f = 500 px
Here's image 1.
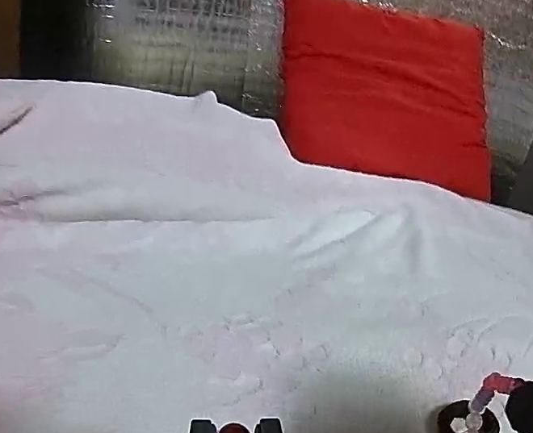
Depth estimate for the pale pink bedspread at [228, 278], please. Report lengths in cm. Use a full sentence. The depth of the pale pink bedspread at [228, 278] is 41.9 centimeters.
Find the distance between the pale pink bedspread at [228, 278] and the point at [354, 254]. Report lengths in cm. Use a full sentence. Taking depth into account, the pale pink bedspread at [228, 278] and the point at [354, 254] are 14.2 centimeters apart.
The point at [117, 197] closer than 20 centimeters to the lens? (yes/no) No
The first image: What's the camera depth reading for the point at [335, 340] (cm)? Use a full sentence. The estimated depth of the point at [335, 340] from the camera is 36.0 centimeters.
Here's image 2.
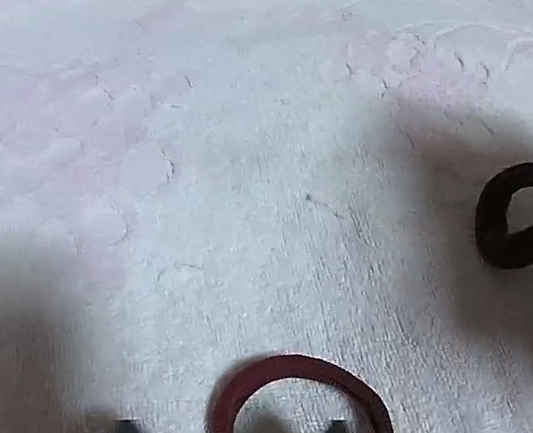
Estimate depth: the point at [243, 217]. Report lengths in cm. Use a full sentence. The point at [243, 217] lies at roughly 17.5 centimeters from the camera.
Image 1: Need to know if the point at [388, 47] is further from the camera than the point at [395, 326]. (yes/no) Yes
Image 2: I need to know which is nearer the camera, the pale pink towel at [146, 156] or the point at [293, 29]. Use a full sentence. Of the pale pink towel at [146, 156] and the point at [293, 29], the shallower in depth is the pale pink towel at [146, 156].
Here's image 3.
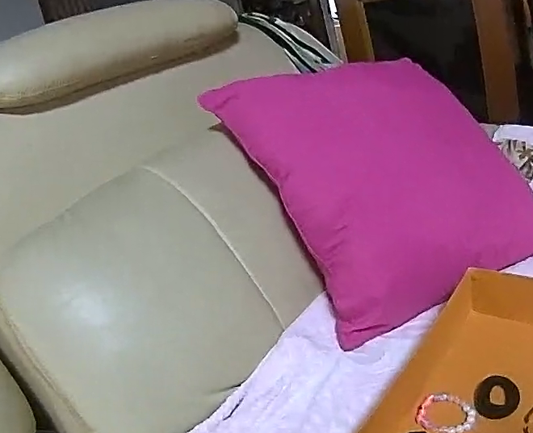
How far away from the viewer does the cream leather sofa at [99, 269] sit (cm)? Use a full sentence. The camera's distance to the cream leather sofa at [99, 269] comes out to 50.4 centimeters.
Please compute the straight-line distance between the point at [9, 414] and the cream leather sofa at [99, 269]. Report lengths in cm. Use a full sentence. As the crow flies, the point at [9, 414] to the cream leather sofa at [99, 269] is 22.1 centimeters.
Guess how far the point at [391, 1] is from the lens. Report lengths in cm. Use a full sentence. The point at [391, 1] lies at roughly 107.0 centimeters from the camera.
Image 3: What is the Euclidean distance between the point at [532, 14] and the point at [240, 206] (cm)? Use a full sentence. From the point at [532, 14] to the point at [240, 206] it is 98.4 centimeters.
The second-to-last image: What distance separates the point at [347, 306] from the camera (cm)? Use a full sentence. The point at [347, 306] has a depth from the camera of 15.6 centimeters.
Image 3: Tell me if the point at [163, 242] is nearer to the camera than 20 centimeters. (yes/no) No
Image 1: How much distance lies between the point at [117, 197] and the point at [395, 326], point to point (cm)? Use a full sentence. The vector from the point at [117, 197] to the point at [395, 326] has a length of 30.3 centimeters.
